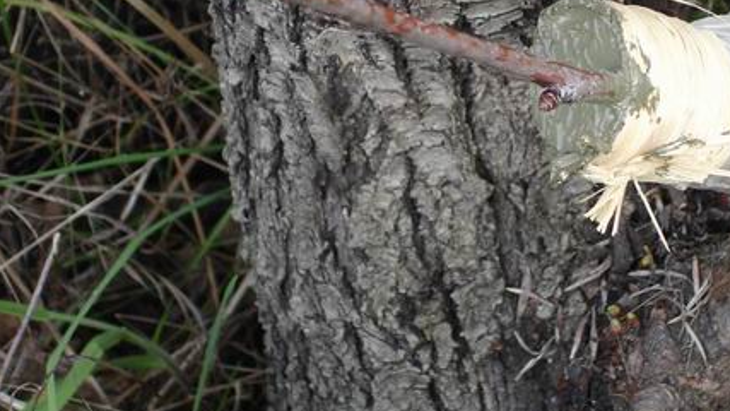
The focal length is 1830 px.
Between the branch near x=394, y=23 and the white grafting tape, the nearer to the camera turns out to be the branch.
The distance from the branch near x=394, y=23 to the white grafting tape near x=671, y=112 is 9.0 cm.
